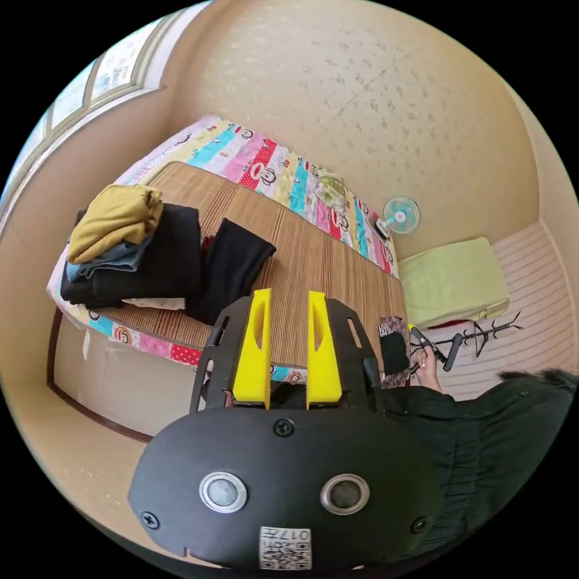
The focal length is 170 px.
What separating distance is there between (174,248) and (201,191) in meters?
0.477

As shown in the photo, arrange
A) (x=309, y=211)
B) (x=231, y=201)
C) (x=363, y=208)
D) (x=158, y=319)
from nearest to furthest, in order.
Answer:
1. (x=158, y=319)
2. (x=231, y=201)
3. (x=309, y=211)
4. (x=363, y=208)

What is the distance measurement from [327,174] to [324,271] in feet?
3.403

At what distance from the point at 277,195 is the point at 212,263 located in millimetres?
694

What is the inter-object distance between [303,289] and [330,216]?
0.701 meters

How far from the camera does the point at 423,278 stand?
78.88 inches

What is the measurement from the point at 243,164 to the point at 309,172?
0.616 metres

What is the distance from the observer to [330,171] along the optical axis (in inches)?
53.53

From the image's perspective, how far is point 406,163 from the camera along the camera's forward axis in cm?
108.7

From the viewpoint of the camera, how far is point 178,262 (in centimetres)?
41.5

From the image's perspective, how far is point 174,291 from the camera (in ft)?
1.342

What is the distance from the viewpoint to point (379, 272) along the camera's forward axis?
132.3 cm

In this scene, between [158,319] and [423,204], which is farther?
[423,204]

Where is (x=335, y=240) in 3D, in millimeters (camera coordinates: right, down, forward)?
(296, -378, 1113)

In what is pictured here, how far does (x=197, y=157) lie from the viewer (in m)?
0.711

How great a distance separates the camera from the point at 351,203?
1.465m

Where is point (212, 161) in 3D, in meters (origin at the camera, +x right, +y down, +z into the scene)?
(-0.483, -0.805, 0.759)

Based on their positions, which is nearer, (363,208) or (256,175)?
(256,175)

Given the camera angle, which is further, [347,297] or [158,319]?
[347,297]

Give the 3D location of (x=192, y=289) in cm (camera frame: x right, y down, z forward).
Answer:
(-29.3, -1.9, 44.2)

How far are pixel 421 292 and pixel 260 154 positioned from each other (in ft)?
8.218

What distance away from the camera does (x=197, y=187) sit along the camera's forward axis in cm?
66.5

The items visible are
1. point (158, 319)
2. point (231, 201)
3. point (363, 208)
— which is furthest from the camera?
point (363, 208)
